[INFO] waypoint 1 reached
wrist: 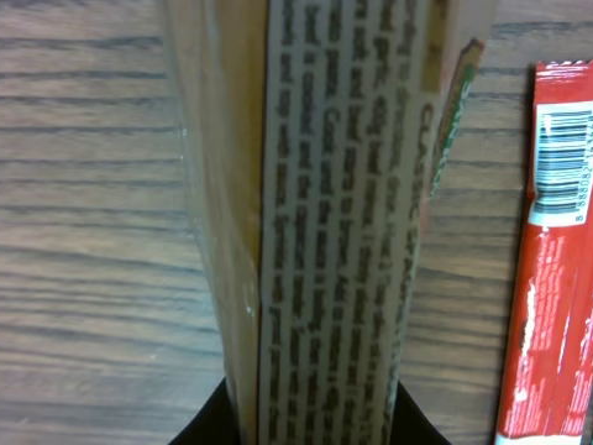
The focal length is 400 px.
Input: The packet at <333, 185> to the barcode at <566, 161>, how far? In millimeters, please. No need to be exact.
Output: 85
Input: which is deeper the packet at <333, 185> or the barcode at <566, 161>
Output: barcode
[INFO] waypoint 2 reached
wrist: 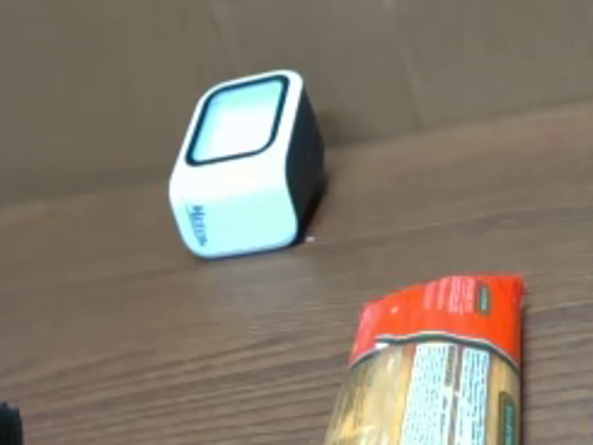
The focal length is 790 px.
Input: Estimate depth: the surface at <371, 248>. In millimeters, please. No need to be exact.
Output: 507
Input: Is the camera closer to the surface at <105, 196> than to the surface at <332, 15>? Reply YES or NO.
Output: NO
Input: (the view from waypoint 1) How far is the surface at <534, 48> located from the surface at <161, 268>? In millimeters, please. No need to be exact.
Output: 121
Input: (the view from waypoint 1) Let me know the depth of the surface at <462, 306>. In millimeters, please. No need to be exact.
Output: 128
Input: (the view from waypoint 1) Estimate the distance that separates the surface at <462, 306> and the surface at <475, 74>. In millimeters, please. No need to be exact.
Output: 72
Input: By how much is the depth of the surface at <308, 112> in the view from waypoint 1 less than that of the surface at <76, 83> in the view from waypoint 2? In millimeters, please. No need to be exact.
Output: 689
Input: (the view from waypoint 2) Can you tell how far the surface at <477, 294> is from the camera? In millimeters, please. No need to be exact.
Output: 363
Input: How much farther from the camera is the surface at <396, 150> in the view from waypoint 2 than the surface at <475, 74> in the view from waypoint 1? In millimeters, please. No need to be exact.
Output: 521
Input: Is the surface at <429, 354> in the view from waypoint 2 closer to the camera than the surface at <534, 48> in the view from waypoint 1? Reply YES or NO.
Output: NO
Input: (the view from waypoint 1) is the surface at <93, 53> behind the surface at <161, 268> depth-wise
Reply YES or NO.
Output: NO
